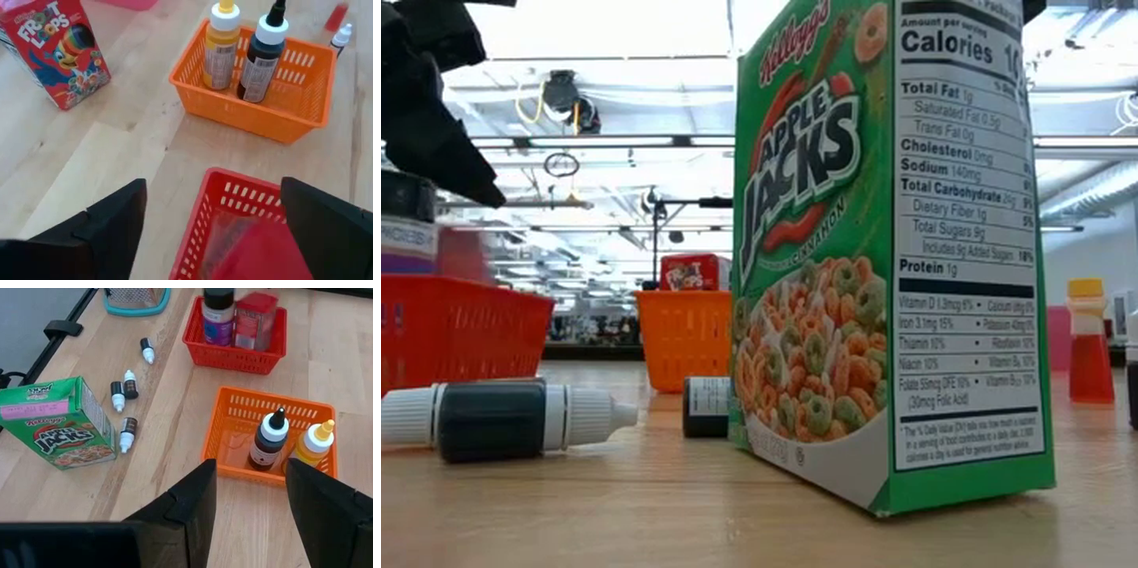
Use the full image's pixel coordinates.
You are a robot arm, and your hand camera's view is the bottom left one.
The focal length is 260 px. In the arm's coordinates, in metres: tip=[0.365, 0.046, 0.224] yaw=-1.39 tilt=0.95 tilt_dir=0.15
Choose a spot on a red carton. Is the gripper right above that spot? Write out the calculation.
Red carton: pixel (254, 318)
Going straight down, the gripper lands at: (227, 552)
Offset right in the picture ≈ 0.034 m
Offset up in the picture ≈ 0.282 m
Picture right, in the arm's axes = (cos(yaw), sin(yaw)) = (cos(-1.39), sin(-1.39)) = (0.180, -0.984)
Picture up, in the arm's axes = (-sin(yaw), cos(yaw)) = (0.984, 0.180)
Move = offset right · picture right + offset up · picture up = 0.034 · (0.180, -0.984) + 0.282 · (0.984, 0.180) = (0.284, 0.017) m
Target = tip + move = (0.365, 0.046) + (0.284, 0.017) = (0.649, 0.063) m
Distance to move = √(0.284² + 0.017²) = 0.285 m
Lined up (within 0.02 m)? 0.285 ≥ 0.02, so no
